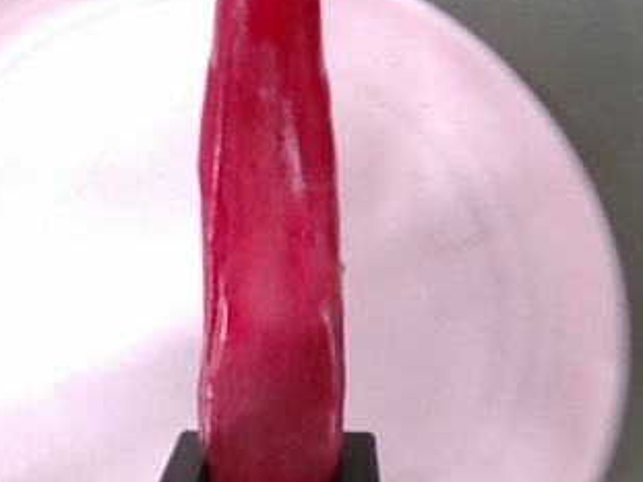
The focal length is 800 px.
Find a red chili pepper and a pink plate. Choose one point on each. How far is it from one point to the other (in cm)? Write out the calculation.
Red chili pepper: at (273, 375), depth ≈ 13.1 cm
Pink plate: at (9, 238), depth ≈ 21.4 cm
Offset in the image plane ≈ 7.8 cm
Depth offset = 21.4 − 13.1 = 8.3 cm
Straight-line distance = √(offset in the image plane² + depth offset²) = √(7.8² + 8.3²) = 11.4 cm
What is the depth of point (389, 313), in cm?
20.5
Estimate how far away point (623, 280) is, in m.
0.204
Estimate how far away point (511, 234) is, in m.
0.187
